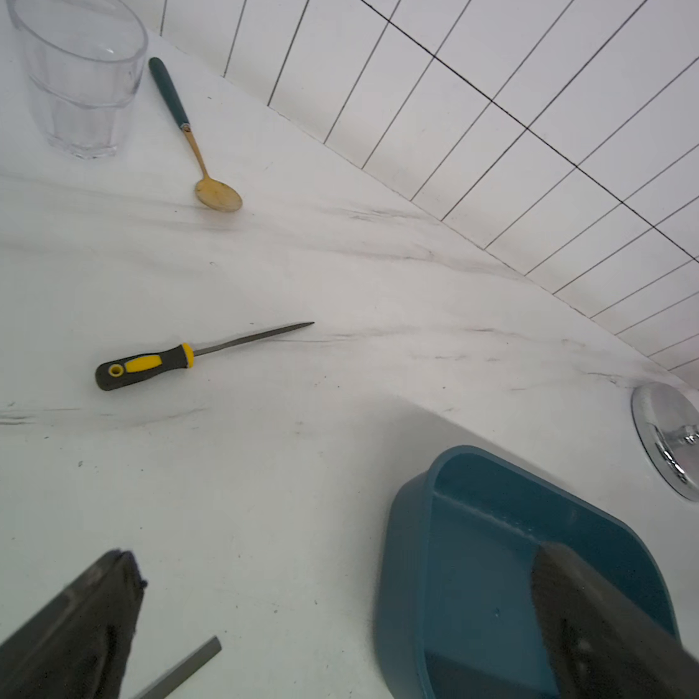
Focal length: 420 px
Can you tell me how I should move the hand, sideways, vertically and forward or back, to get to the gold spoon? A rough figure will do.
Left by 9 centimeters, up by 2 centimeters, forward by 32 centimeters.
Are my finger tips less than 20 centimeters off from the dark teal storage box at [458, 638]?
No.
